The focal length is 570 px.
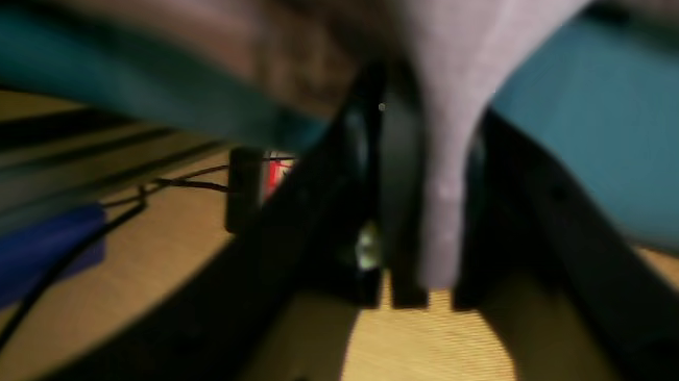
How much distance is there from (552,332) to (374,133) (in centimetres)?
4.6

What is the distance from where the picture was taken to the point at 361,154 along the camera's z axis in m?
0.097

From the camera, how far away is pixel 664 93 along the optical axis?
0.512 feet

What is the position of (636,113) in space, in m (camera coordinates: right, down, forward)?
(0.090, -0.023, 0.160)

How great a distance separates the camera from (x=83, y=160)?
491 millimetres

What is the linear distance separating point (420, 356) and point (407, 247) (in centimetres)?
104.6

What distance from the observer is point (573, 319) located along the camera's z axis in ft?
0.207

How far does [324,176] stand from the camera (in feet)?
0.295

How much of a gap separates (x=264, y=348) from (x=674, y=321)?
0.044 meters

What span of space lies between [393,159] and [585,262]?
0.041 metres

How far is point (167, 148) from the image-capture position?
1.901 feet

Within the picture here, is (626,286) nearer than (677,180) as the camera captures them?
Yes

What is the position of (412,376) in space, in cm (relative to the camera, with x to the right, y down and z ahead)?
(14.3, 35.0, 111.0)

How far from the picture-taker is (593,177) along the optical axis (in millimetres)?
169

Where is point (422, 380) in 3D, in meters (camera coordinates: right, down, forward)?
(0.163, 0.358, 1.108)

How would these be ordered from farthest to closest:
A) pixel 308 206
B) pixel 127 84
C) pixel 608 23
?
pixel 127 84 > pixel 608 23 > pixel 308 206

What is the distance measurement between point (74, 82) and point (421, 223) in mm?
170

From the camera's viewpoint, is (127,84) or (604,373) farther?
(127,84)

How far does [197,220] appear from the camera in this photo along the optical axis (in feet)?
3.768

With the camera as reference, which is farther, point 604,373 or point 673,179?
point 673,179

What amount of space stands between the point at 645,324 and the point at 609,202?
12.4 cm

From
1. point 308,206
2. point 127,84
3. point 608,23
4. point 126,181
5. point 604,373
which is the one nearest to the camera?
point 604,373

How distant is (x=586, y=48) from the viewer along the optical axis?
15.9 cm
